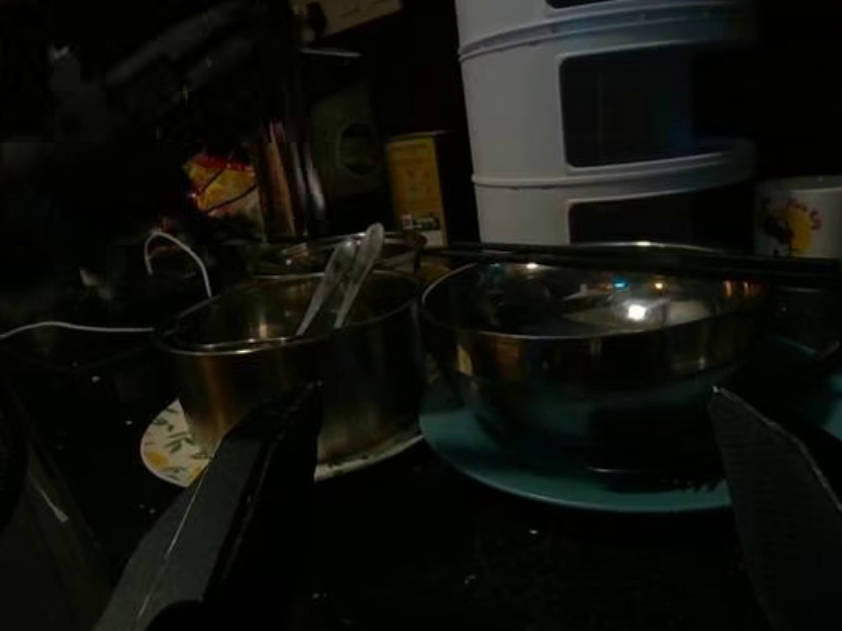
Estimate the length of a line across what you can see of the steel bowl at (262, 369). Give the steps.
True span ≈ 12.8 cm
Opposite edges: (175, 374), (421, 362)
Span in the image = √((421 − 175)² + (374 − 362)²) = 246 px
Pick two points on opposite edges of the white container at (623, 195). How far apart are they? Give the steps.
True span ≈ 21.2 cm
Opposite edges: (479, 219), (751, 175)
Span in the image = √((751 − 479)² + (219 − 175)²) = 276 px
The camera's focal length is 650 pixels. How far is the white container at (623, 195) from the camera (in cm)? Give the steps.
Depth = focal length × true span / span in the image = 650 × 21.2 / 276 = 49.9 cm
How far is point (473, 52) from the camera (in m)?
0.498
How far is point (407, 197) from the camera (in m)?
0.815
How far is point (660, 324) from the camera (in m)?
0.331
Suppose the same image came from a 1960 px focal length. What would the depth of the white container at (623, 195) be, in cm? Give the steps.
Depth = focal length × true span / span in the image = 1960 × 21.2 / 276 = 150.6 cm
